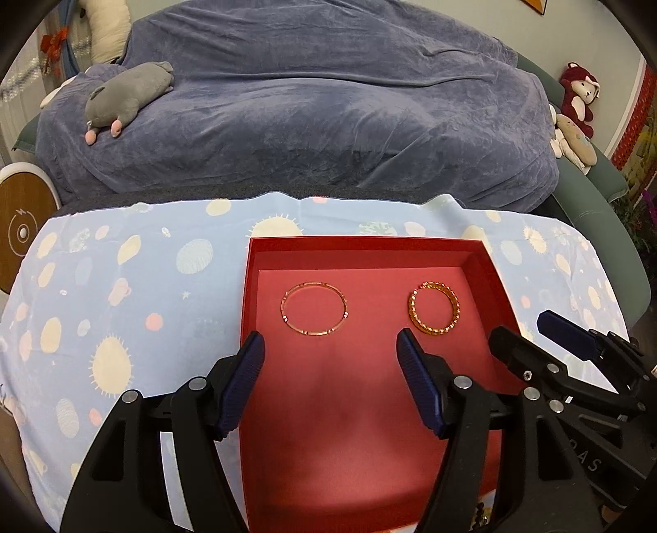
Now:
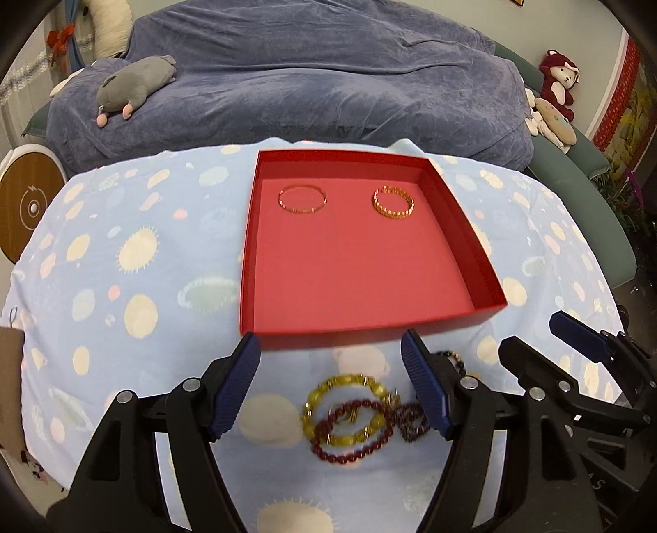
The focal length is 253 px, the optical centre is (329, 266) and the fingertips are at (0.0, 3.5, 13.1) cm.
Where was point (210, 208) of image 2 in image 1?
[190, 317]
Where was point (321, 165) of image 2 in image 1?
[338, 254]
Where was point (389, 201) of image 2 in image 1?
[429, 306]
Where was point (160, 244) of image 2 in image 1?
[135, 369]
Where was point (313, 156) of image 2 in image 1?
[327, 244]
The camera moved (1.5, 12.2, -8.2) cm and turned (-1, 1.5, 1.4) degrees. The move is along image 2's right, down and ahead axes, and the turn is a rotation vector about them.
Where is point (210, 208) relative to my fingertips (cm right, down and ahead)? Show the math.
In image 1: (190, 317)
Lens distortion: too large to triangulate
Estimated depth: about 29.2 cm
Right of the camera: about -15.2 cm
Down from the camera: about -7.4 cm
Offset = (right, down, depth) - fingertips = (-15.2, -7.4, 29.2) - (0.0, 3.5, 13.1) = (-15.2, -10.9, 16.1) cm
Between the fingers? no
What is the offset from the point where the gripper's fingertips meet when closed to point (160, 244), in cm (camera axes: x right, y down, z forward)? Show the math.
In image 1: (135, 369)
Lens distortion: too large to triangulate
Estimated depth: about 25.1 cm
Right of the camera: about -19.9 cm
Down from the camera: about -2.6 cm
Offset = (right, down, depth) - fingertips = (-19.9, -2.6, 25.1) - (0.0, 3.5, 13.1) = (-19.9, -6.1, 12.0) cm
Between the fingers? no
